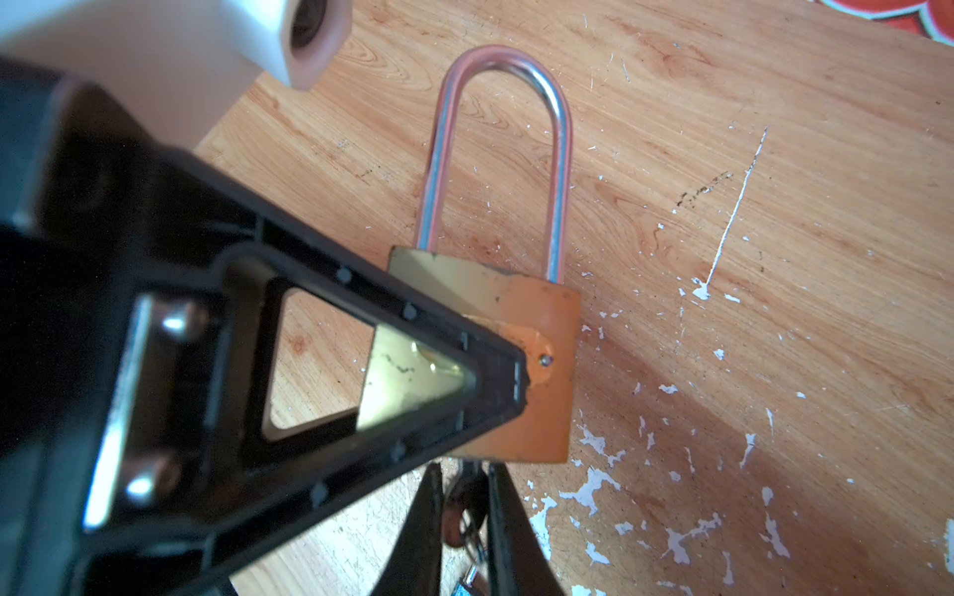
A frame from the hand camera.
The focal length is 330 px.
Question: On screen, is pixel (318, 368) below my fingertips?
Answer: No.

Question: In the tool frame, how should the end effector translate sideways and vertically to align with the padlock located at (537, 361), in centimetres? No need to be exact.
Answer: It's 2 cm right and 3 cm up.

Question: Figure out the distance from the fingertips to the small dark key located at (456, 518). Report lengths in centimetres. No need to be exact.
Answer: About 1 cm straight-line.

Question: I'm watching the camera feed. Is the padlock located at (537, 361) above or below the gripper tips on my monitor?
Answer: In the image, the padlock located at (537, 361) is above the gripper tips.

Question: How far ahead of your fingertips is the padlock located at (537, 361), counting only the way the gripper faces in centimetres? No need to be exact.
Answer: Looks like 1 cm.

